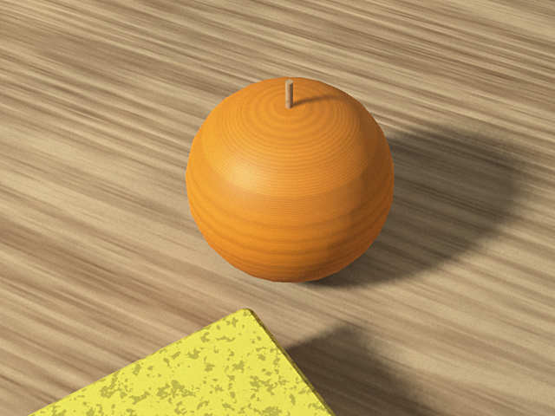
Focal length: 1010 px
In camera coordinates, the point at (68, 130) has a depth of 17 inches.
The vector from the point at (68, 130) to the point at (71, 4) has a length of 4 inches.
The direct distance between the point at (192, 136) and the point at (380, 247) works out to 4 inches.
